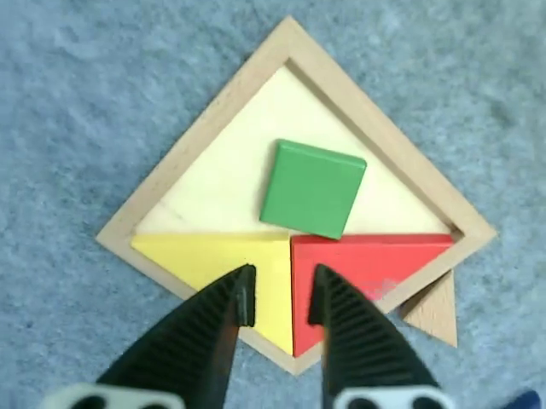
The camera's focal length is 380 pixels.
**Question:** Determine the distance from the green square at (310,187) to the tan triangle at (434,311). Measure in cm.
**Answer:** 8.5

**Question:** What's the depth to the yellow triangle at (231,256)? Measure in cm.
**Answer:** 16.5

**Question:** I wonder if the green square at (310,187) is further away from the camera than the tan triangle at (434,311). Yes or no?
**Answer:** no

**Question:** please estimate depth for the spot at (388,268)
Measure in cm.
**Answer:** 16.6

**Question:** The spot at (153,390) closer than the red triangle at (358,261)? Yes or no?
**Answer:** yes

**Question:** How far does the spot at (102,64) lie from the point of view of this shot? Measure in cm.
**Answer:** 14.0

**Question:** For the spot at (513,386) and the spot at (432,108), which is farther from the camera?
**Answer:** spot at (513,386)

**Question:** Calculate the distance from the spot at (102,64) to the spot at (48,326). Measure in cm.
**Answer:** 13.8

